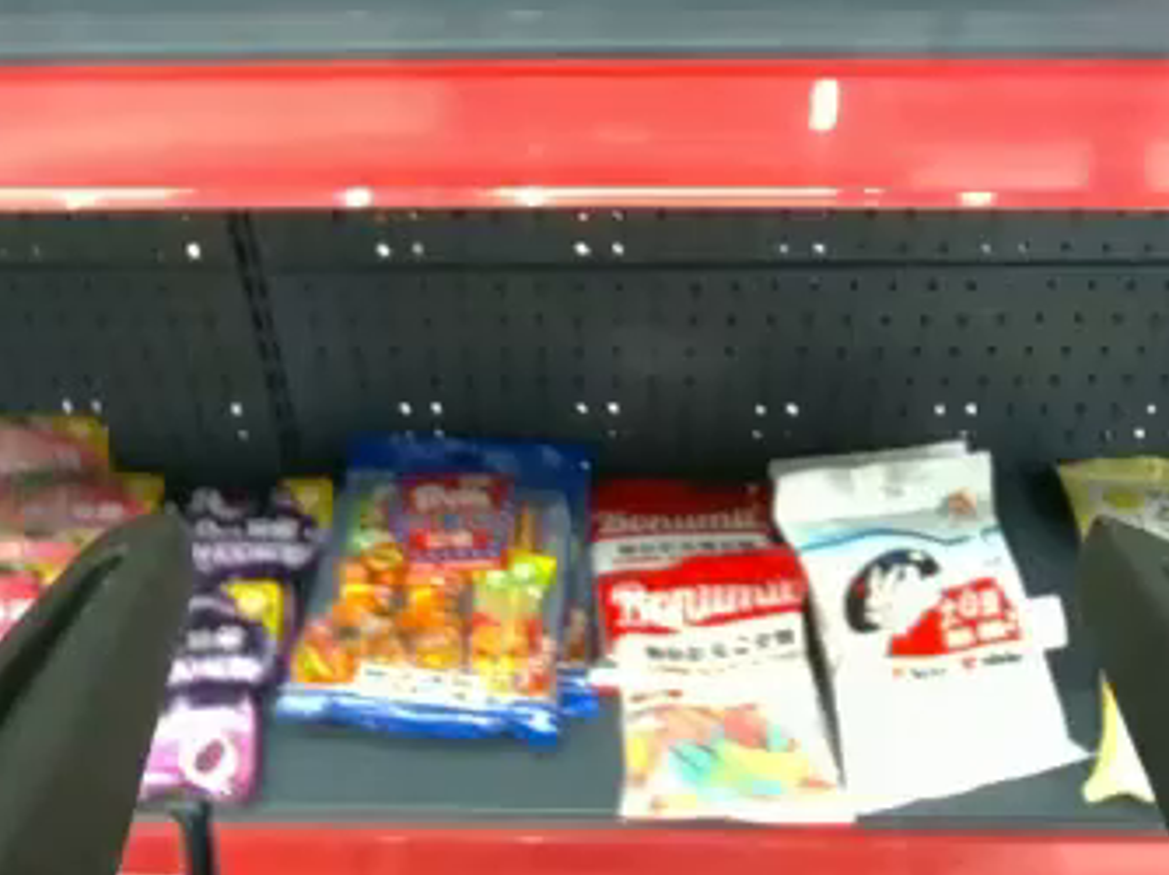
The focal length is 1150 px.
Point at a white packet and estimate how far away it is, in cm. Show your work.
Location: (932, 642)
Edges: (823, 641), (1022, 587)
Span in the image = √((1022 - 823)² + (641 - 587)²) = 206 px
Physical span ≈ 12.4 cm
Depth = focal length × physical span / span in the image = 1150 × 12.4 / 206 = 69.2 cm
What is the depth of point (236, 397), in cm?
77.3
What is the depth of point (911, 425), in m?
0.777
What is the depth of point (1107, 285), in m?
0.698
